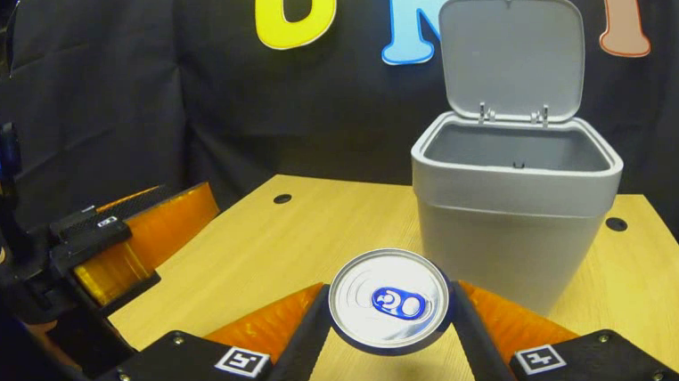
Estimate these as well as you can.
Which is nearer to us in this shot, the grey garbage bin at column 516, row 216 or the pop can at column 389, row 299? pop can
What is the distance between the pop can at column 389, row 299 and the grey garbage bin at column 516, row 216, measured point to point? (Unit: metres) 0.148
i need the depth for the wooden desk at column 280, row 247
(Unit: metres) 0.532
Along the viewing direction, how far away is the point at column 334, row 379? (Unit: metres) 0.273
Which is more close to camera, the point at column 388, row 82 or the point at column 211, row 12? point at column 388, row 82
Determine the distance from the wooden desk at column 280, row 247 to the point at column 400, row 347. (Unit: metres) 0.447
